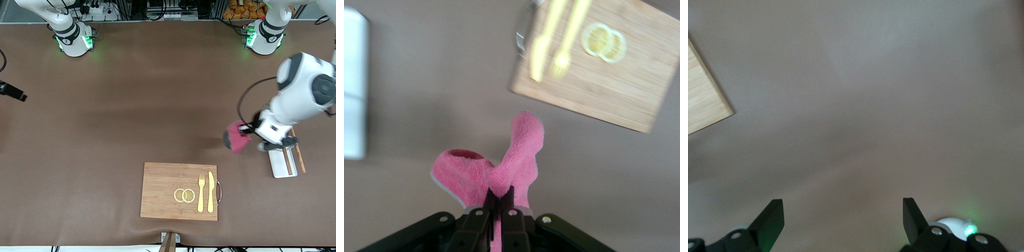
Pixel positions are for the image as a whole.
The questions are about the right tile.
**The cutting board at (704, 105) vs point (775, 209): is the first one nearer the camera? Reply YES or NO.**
NO

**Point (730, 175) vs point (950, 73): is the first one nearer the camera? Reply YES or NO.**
NO

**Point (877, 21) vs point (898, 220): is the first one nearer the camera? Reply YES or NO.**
YES

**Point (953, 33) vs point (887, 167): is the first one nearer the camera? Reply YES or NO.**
YES

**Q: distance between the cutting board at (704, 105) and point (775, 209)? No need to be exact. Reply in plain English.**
It comes to 589 millimeters.

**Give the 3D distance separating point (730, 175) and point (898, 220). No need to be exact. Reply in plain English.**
About 567 millimeters, straight-line.

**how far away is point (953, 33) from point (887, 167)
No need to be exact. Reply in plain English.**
I'd say 411 millimeters.

